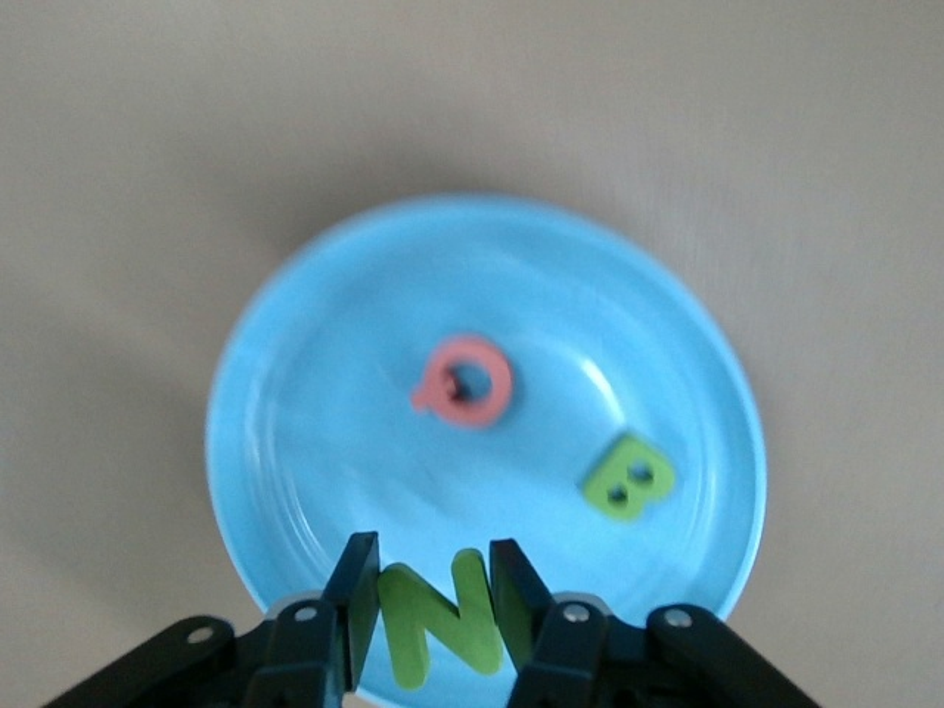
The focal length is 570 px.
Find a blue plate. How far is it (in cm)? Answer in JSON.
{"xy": [322, 453], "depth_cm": 22.5}
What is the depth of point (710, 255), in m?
0.20
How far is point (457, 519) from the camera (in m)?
0.22
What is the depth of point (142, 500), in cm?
25.0
